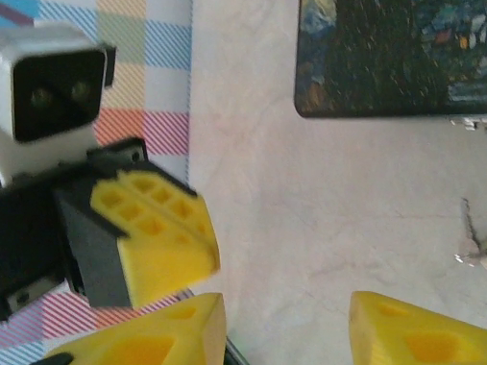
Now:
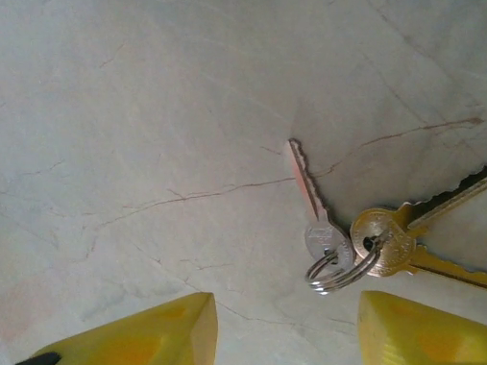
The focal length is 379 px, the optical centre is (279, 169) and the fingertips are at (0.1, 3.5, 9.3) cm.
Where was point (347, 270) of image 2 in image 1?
[476, 264]
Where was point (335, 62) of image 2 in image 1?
out of view
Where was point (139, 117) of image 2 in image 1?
[393, 176]
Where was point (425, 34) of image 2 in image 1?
out of view
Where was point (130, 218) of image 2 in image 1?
[366, 222]
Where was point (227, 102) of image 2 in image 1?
[439, 177]
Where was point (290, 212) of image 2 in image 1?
[454, 232]
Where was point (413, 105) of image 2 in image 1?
out of view
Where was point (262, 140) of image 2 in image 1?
[450, 196]
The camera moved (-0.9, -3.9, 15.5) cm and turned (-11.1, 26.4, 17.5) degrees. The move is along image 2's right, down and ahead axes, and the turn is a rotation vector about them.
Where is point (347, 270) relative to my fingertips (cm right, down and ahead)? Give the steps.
In image 1: (476, 264)
Lens distortion: small
With the camera's turn undone = (476, 264) rotated by (11.1, -26.4, -17.5) degrees = (292, 152)
Shift in y = 152 - 270 = -118 px
Pixels from centre = 152 - 169 = -17 px
Depth = (focal length * move down - pixels from centre * move ahead) / shift = (379 * (-3.9) - (-17) * 15.5) / (-118) = (-1478.1 - (-263.5)) / (-118) = -1214.6 / (-118) = 10.3 cm
Right of the camera = (x - centre x) * depth / focal length = (347 - 279) * 10.3 / 379 = 1.8 cm
Down from the camera = (y - centre y) * depth / focal length = (270 - 169) * 10.3 / 379 = 2.7 cm
Offset = (right, down, depth) - fingertips = (1.8, 2.7, 10.3) - (0.1, 3.5, 9.3) = (1.7, -0.8, 1.0) cm
Is that point where the fingertips would close? maybe
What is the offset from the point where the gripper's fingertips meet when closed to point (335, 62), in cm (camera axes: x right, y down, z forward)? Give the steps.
In image 1: out of view, so can't triangulate
Estimated depth: about 8.9 cm
Right of the camera = (x - centre x) * depth / focal length = (335 - 279) * 8.9 / 379 = 1.3 cm
Down from the camera = (y - centre y) * depth / focal length = (62 - 169) * 8.9 / 379 = -2.5 cm
Offset = (right, down, depth) - fingertips = (1.3, -2.5, 8.9) - (0.1, 3.5, 9.3) = (1.2, -6.0, -0.4) cm
Is that point where the fingertips would close? no
